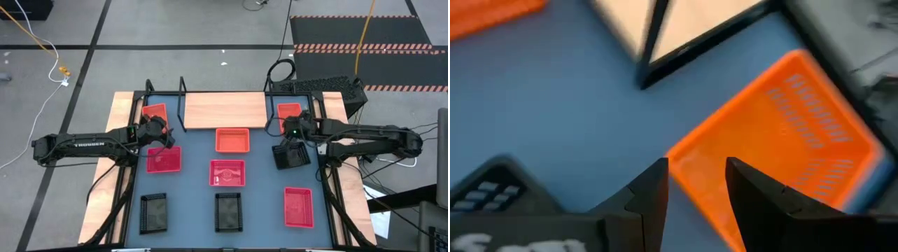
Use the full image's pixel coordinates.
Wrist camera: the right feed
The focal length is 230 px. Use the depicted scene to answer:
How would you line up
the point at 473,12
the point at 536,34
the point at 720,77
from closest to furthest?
1. the point at 473,12
2. the point at 536,34
3. the point at 720,77

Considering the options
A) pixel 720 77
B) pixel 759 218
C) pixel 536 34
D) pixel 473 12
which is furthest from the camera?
pixel 720 77

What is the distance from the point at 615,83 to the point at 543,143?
78 mm

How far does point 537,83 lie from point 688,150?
14.0cm

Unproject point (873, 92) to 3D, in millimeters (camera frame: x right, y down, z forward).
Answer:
(232, -41, 263)

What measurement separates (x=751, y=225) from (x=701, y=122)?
143mm

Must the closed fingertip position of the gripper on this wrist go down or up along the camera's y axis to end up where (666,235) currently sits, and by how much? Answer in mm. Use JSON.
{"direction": "down", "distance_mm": 72}

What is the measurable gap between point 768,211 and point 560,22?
22.2 centimetres

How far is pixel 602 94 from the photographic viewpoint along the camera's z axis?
7.85 inches

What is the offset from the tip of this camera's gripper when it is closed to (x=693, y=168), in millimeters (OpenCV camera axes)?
(6, 19, 94)

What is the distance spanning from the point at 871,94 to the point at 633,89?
274 mm

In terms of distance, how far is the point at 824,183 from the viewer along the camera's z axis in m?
0.205

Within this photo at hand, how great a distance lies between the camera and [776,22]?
265 mm

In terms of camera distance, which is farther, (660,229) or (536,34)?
(536,34)

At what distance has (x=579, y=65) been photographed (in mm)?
199

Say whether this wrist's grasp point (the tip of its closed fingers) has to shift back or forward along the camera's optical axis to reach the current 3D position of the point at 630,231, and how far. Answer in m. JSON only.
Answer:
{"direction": "back", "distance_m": 0.063}

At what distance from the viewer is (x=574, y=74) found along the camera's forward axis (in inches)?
7.72

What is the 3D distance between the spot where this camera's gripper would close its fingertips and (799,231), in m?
0.059

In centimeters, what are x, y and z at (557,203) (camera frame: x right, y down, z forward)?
(-9.0, 5.9, 17.2)

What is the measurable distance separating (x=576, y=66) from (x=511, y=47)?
5.2 centimetres

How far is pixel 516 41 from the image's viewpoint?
18.8 centimetres

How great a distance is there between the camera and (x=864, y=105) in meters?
0.262

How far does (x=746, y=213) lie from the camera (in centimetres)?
8.3

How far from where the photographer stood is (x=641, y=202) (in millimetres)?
63

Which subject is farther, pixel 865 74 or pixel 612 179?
pixel 865 74

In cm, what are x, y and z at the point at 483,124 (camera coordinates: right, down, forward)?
(-14.5, -0.1, 17.0)

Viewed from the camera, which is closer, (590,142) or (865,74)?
(590,142)
